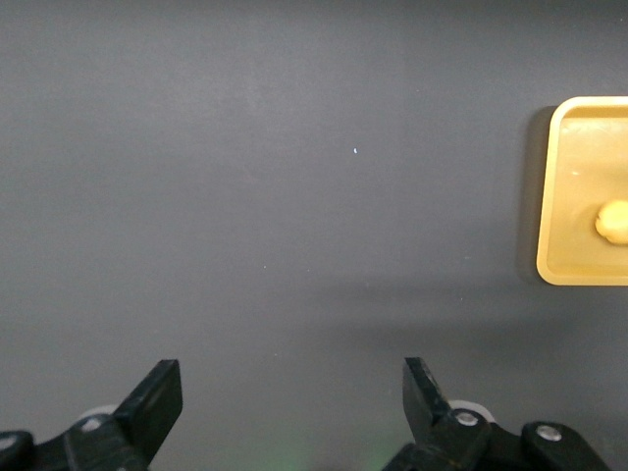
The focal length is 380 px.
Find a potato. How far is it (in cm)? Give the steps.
Location: (613, 221)
Edges: (611, 202), (611, 242)
Apparent span = 242 - 202 = 40 px
Real span ≈ 5.9 cm
Depth = focal length * real span / apparent span = 380 * 5.9 / 40 = 56.0 cm
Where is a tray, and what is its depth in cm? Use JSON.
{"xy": [574, 196], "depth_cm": 55.4}
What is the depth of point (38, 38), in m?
0.538
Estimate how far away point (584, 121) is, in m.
0.537
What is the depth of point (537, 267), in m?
0.551
